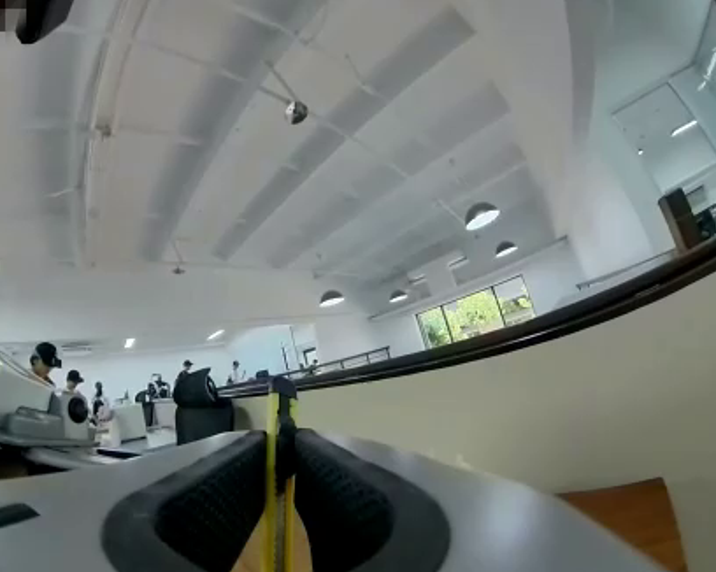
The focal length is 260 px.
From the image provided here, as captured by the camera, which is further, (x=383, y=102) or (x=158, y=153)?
(x=383, y=102)

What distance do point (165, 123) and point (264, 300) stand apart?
3676 millimetres

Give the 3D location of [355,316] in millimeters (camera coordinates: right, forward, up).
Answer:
(-49, 6253, -715)

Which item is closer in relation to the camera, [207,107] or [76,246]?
[207,107]

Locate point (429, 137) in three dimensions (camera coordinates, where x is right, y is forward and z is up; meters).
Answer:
(1.078, 3.616, 2.077)

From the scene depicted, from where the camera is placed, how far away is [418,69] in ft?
8.57

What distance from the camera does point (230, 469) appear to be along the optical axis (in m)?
0.07

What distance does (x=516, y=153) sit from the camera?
4192mm

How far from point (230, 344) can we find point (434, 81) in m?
5.42

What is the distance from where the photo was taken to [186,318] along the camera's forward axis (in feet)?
12.96

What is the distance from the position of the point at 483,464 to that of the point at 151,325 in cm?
476.8

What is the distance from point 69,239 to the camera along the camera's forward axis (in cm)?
227.8

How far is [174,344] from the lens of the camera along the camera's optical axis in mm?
4100

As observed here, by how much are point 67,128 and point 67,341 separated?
3.35 m

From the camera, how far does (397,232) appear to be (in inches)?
220.96

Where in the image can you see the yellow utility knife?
(274, 541)

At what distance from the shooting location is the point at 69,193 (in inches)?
69.89

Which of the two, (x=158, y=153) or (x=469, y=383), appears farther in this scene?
(x=158, y=153)
